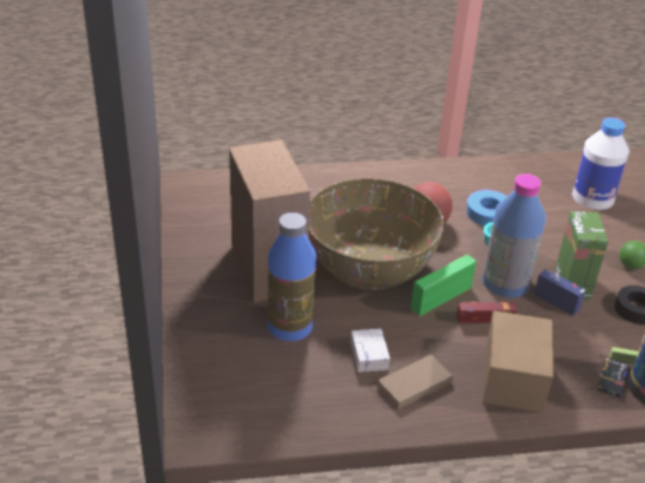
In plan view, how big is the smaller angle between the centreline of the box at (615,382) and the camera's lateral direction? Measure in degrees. 66
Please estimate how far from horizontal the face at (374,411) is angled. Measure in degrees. 0
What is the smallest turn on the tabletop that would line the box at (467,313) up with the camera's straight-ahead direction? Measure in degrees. 85
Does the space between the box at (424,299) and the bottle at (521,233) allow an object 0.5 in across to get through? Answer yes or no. yes
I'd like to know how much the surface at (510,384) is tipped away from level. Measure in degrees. 90
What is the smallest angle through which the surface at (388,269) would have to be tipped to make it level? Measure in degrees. 82
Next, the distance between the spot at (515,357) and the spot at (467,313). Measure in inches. 5.0
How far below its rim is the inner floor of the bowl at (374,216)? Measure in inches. 3.0
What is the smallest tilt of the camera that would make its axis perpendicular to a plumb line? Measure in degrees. 38
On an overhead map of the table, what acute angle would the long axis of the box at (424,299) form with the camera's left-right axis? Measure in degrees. 38
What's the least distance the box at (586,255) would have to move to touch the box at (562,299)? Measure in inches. 0.2
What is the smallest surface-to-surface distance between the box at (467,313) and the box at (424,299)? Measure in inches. 1.0
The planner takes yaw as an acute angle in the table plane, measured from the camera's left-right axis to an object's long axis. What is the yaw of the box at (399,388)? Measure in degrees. 34
